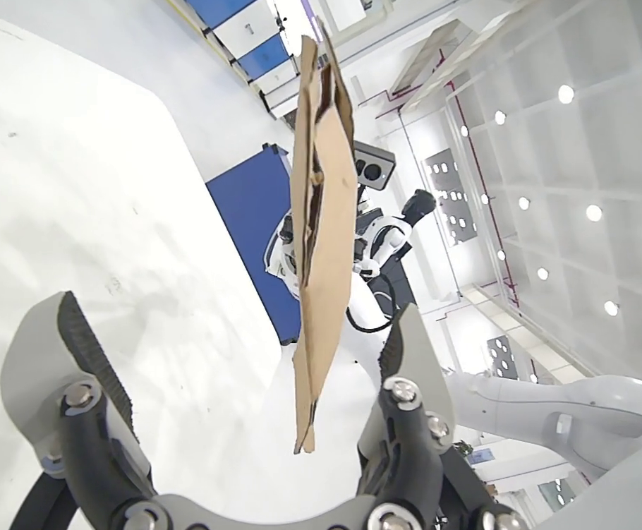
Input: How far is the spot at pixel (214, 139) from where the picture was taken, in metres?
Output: ~3.283 m
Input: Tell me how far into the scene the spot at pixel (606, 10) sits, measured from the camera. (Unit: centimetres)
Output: ~447.1 cm
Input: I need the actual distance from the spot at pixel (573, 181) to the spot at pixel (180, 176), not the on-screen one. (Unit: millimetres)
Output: ~6945 mm
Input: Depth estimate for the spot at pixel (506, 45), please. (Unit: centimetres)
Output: ~645.5 cm
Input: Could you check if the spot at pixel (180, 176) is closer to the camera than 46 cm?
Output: No
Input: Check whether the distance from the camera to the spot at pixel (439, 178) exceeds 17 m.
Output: No
